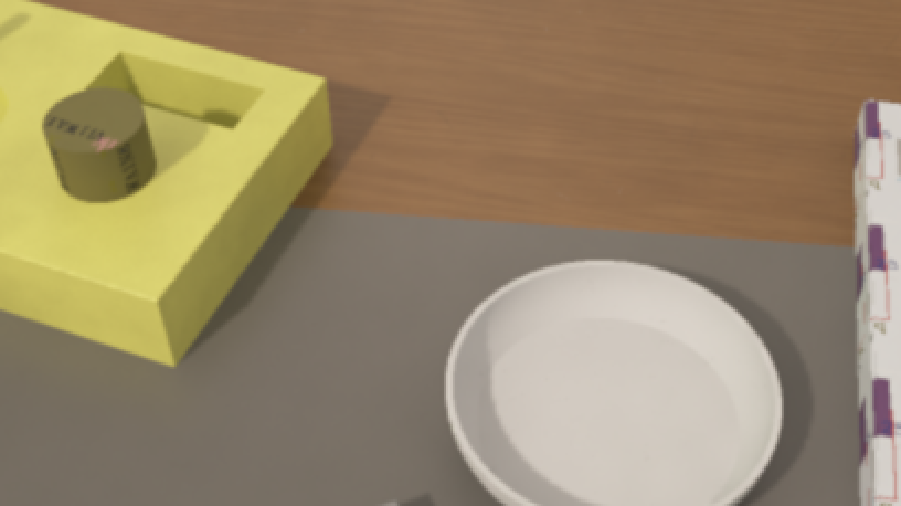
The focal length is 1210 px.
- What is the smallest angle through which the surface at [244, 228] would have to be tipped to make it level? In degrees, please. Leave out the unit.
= 90
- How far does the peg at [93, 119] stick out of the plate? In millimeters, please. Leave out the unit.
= 24
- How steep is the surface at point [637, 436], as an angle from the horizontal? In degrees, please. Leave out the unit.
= 0
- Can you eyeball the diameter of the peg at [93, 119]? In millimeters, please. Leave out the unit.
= 34
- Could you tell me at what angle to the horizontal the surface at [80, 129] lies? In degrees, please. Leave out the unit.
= 0
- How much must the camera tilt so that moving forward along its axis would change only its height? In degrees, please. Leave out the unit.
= 43
